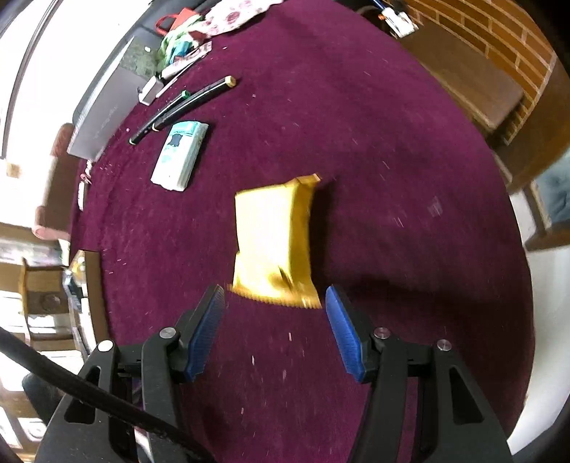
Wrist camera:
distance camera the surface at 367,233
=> The surface at 367,233 has a depth from the camera of 134 millimetres.
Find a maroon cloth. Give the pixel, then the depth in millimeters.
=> 376,176, 134 millimetres
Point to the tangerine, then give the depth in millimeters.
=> I can't answer that: there isn't a tangerine in the photo.
